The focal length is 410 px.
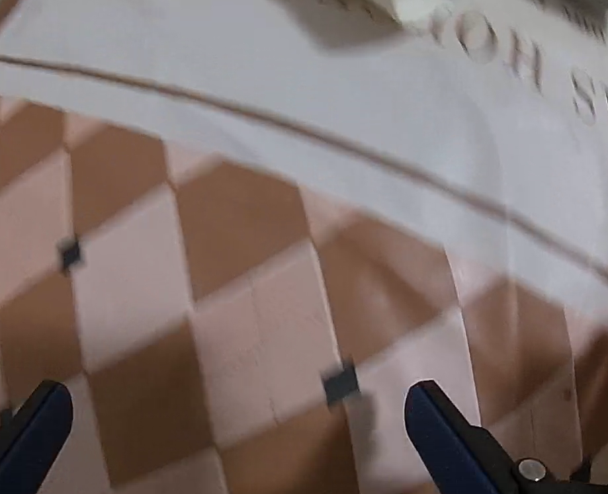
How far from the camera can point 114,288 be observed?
5.52 inches

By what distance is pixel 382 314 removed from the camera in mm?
137

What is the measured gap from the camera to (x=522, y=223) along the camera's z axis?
0.144m

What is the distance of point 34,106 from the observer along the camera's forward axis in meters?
0.161

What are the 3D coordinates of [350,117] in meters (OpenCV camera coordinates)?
(0.020, -0.051, 0.154)

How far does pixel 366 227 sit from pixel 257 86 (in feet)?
0.240

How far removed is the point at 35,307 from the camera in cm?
13.8

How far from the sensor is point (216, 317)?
138 millimetres

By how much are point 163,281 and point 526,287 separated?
0.449 feet

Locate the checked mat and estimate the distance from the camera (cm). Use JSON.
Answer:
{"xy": [167, 280], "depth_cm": 14.1}

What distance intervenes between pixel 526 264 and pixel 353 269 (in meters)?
0.070

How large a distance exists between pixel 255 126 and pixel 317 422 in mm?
112

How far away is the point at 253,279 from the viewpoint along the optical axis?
0.141 metres

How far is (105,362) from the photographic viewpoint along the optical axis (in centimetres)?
13.4

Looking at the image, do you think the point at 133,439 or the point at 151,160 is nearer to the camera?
the point at 133,439

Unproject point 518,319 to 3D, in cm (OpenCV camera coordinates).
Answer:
(8.2, 2.6, 13.6)

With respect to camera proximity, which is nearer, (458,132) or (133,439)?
(133,439)
